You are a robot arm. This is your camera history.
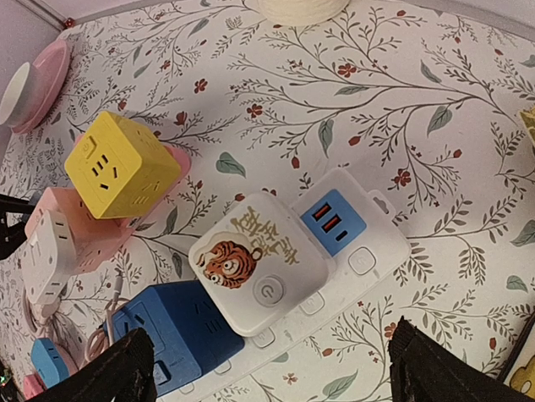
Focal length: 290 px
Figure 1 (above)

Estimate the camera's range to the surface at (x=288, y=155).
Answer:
9.2 in
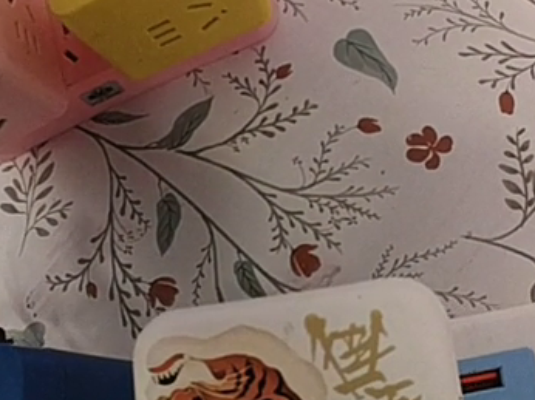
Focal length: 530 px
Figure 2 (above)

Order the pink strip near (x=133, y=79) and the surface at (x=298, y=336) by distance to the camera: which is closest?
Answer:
The surface at (x=298, y=336)
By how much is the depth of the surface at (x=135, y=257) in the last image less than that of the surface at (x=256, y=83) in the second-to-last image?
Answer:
2.4 in
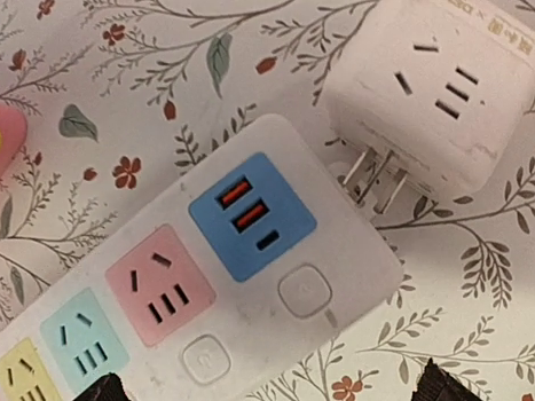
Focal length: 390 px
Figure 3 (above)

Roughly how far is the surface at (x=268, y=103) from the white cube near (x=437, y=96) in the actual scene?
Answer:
3.4 in
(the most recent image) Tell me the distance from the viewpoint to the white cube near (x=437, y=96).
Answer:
3.9 in
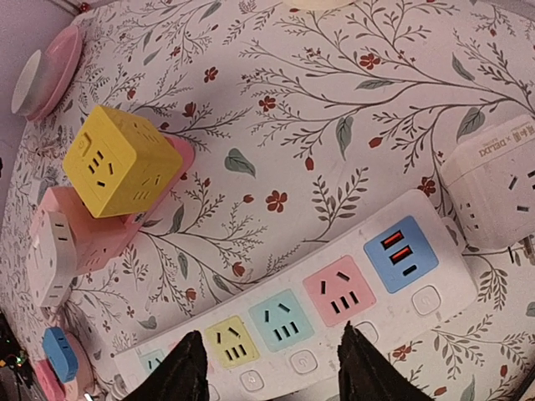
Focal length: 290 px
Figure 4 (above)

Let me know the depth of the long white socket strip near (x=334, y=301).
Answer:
6.2 in
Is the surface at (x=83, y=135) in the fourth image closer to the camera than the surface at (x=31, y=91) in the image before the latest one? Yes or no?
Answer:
Yes
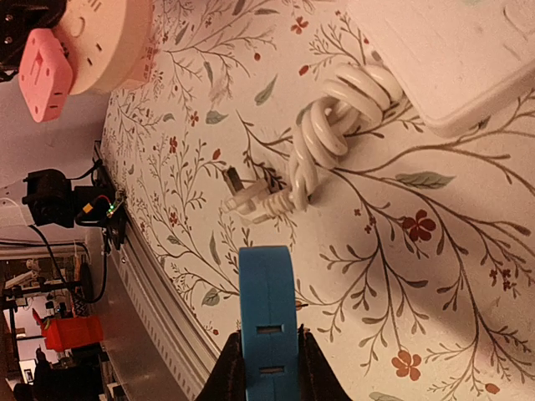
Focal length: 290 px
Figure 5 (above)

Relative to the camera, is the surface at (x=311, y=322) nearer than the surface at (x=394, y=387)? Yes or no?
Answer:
No
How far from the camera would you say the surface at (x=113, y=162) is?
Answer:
17.9 in
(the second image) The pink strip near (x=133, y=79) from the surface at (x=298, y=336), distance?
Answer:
5.2 in
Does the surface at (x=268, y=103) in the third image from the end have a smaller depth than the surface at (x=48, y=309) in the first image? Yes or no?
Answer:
Yes
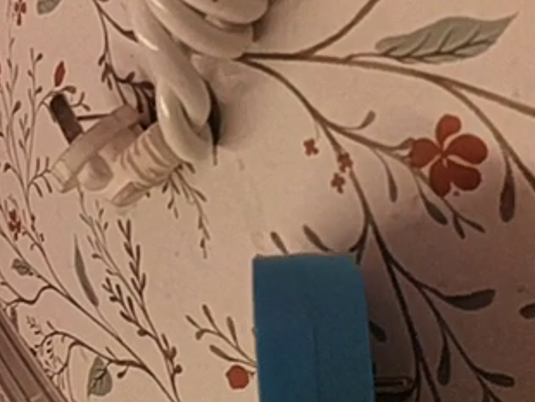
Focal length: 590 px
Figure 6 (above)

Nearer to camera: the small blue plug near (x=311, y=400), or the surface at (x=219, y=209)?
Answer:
The small blue plug near (x=311, y=400)
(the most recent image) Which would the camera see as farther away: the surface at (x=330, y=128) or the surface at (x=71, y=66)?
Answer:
The surface at (x=71, y=66)
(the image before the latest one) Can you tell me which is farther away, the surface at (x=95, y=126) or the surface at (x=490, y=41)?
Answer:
The surface at (x=95, y=126)
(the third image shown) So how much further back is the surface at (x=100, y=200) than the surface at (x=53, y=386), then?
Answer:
2.0 in
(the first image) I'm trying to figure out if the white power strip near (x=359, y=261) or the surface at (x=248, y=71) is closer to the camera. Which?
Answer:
The white power strip near (x=359, y=261)
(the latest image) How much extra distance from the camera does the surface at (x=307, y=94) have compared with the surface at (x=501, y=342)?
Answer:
1.0 in
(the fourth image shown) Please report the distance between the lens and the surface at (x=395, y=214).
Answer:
5.9 in
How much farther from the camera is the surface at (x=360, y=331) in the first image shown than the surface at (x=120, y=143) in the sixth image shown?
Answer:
1.2 in
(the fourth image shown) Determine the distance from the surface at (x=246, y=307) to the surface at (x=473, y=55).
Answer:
10.0 in
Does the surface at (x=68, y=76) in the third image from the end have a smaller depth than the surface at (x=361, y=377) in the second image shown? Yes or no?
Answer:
No
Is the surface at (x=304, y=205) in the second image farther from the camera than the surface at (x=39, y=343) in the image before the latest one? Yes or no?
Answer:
No
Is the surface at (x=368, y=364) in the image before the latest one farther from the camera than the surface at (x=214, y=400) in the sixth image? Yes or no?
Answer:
No
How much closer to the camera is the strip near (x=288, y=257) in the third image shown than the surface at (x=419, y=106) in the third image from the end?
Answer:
2.1 in
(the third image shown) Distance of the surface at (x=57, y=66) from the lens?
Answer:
7.9 in
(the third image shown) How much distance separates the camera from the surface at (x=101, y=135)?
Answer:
7.4 in
